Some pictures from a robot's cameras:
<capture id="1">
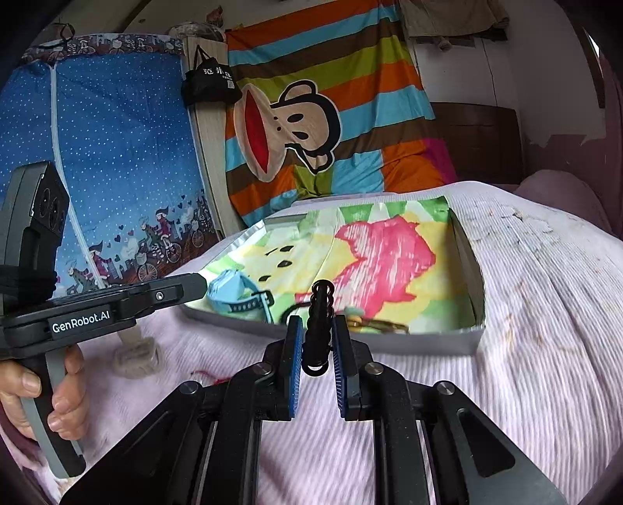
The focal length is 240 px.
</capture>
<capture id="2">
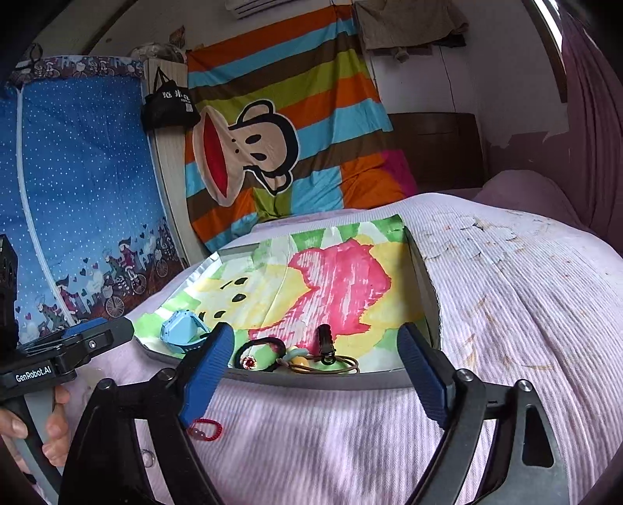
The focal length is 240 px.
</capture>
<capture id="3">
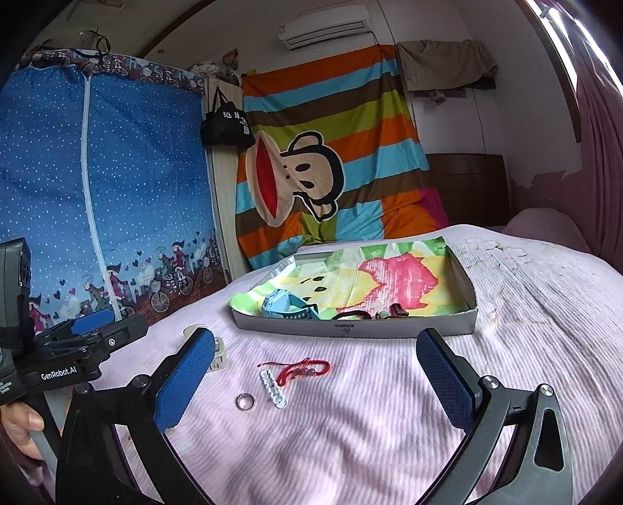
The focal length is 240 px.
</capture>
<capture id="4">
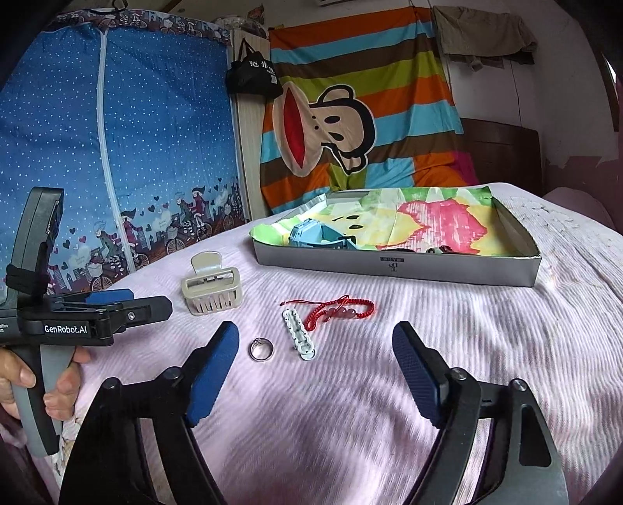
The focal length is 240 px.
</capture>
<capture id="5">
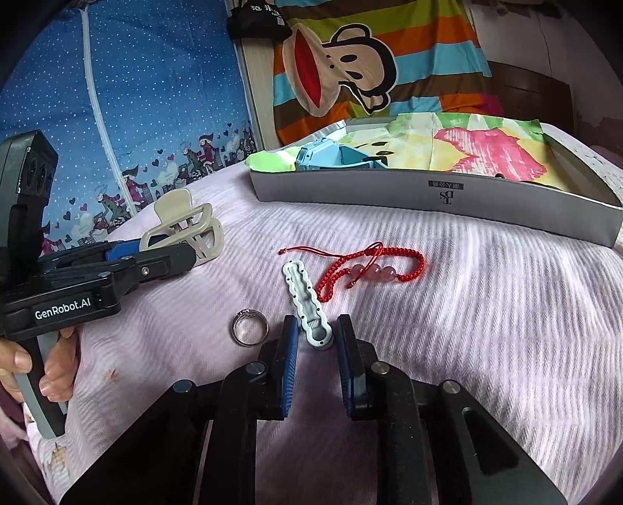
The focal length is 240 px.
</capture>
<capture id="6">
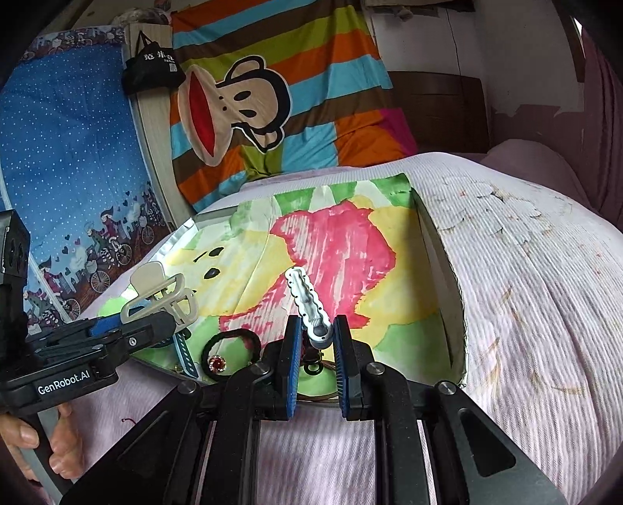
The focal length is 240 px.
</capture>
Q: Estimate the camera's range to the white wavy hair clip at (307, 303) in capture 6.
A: The white wavy hair clip at (307, 303) in capture 6 appears at a camera distance of 4.7 inches.
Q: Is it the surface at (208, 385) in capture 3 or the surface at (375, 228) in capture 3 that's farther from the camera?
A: Checking the surface at (208, 385) in capture 3 against the surface at (375, 228) in capture 3, the farther from the camera turns out to be the surface at (375, 228) in capture 3.
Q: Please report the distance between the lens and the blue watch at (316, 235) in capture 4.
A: The distance between the camera and the blue watch at (316, 235) in capture 4 comes out to 12.3 inches.
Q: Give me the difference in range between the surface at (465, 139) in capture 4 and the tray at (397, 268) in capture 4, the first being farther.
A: Subtracting the depth of the tray at (397, 268) in capture 4 from that of the surface at (465, 139) in capture 4 gives 36.9 inches.
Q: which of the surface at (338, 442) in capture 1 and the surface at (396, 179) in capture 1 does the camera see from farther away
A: Of the surface at (338, 442) in capture 1 and the surface at (396, 179) in capture 1, the camera is farther from the surface at (396, 179) in capture 1.
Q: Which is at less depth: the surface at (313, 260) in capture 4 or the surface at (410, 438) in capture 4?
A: Of the surface at (313, 260) in capture 4 and the surface at (410, 438) in capture 4, the camera is closer to the surface at (410, 438) in capture 4.
